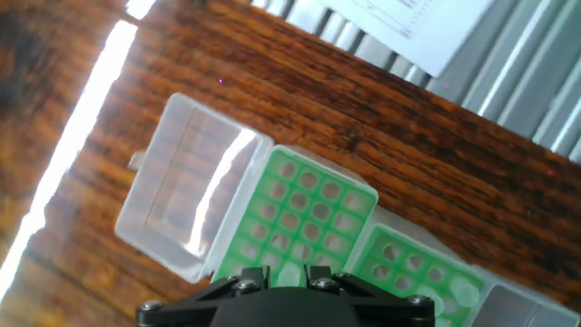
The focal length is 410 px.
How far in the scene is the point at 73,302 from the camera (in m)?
0.465

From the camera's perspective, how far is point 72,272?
462 mm

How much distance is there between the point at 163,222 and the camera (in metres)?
0.410

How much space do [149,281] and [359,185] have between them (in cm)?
28.7

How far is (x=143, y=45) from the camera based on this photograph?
43.6 centimetres

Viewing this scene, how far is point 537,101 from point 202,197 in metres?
0.350

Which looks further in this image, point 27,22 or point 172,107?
point 27,22

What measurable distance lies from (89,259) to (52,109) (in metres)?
0.170

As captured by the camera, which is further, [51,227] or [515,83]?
[51,227]

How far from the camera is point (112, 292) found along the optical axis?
0.459 meters

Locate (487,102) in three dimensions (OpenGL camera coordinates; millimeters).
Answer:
(193, 57, -409)

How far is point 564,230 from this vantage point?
409 millimetres

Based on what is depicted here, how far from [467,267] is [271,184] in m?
0.148

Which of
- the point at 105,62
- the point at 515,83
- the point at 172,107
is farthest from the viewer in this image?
the point at 105,62

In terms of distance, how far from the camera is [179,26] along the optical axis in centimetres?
43.1

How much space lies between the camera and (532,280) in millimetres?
416

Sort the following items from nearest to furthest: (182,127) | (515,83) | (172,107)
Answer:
(172,107)
(182,127)
(515,83)

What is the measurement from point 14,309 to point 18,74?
0.876ft

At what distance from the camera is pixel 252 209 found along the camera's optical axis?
0.298 meters

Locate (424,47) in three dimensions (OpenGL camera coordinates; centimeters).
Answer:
(13.0, 11.1, -40.8)

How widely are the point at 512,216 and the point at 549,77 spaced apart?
141 millimetres

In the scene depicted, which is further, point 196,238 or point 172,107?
point 196,238

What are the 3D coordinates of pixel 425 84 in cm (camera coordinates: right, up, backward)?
(13.2, 7.5, -41.2)
